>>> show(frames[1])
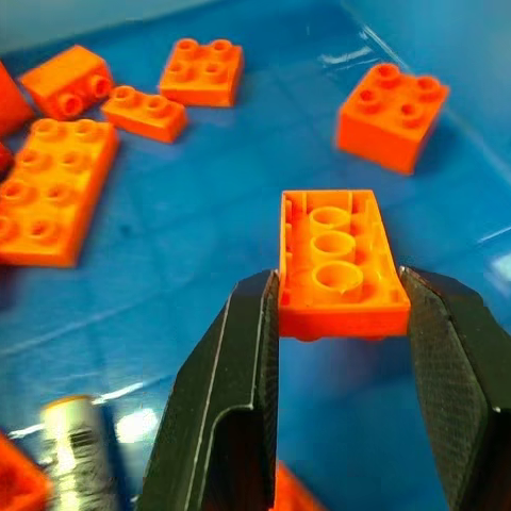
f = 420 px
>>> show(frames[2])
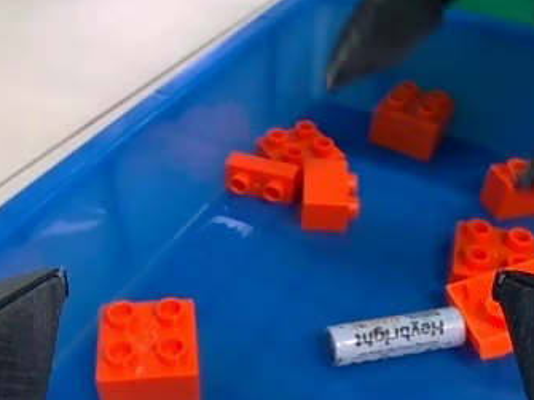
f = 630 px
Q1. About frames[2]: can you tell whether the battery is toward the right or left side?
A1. right

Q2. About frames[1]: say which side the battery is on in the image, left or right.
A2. left

